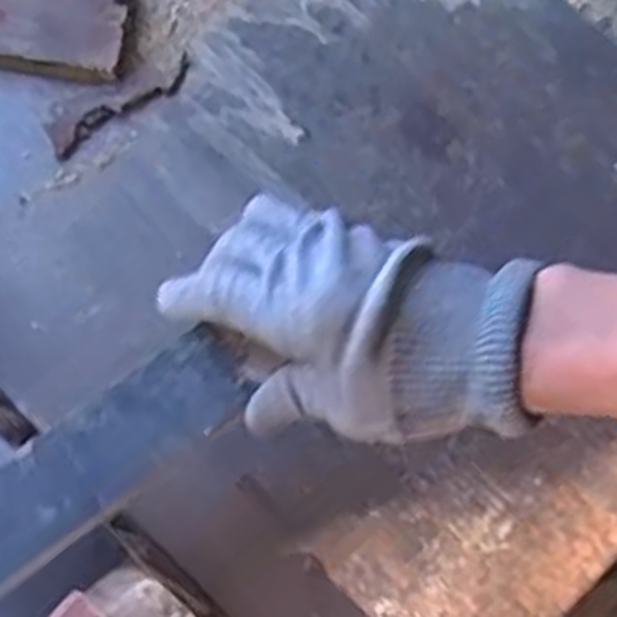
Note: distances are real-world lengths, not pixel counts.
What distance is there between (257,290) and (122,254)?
162 mm

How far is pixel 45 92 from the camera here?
2.019 ft

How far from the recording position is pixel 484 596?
0.551 metres

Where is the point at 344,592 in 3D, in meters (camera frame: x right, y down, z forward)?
(0.018, 0.140, 0.547)

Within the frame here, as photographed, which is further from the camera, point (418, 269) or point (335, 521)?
point (335, 521)

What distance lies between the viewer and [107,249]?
593mm

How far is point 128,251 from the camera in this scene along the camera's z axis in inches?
23.38

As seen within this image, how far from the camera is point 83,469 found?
496mm

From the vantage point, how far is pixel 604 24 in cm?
156.7

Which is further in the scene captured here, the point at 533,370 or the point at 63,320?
the point at 63,320

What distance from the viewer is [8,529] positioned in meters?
0.487

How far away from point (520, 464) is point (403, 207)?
0.502 ft

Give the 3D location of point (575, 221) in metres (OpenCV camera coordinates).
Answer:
(0.143, -0.047, 0.613)

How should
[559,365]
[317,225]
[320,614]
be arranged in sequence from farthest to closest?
[320,614]
[317,225]
[559,365]

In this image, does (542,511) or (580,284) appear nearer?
(580,284)

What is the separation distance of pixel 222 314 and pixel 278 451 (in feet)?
0.400

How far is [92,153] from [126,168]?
21mm

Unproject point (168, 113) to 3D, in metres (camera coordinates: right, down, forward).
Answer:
(-0.078, -0.109, 0.621)

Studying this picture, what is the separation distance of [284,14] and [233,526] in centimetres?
29.7

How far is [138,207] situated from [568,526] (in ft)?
0.915

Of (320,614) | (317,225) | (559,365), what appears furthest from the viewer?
(320,614)

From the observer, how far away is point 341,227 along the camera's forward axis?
46.9cm

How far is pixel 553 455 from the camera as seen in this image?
0.576 meters
